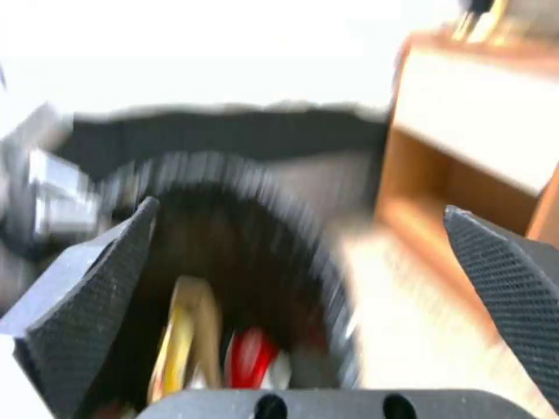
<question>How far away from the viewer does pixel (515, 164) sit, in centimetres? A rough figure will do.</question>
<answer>54 centimetres</answer>
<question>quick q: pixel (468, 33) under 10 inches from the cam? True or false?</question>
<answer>false</answer>
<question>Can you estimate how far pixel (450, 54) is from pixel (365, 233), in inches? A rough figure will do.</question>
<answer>16 inches</answer>
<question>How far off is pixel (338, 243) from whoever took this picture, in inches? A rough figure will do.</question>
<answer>33 inches</answer>
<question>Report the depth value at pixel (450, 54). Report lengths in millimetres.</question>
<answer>633 millimetres</answer>
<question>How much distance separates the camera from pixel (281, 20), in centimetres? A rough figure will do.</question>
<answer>61 centimetres</answer>
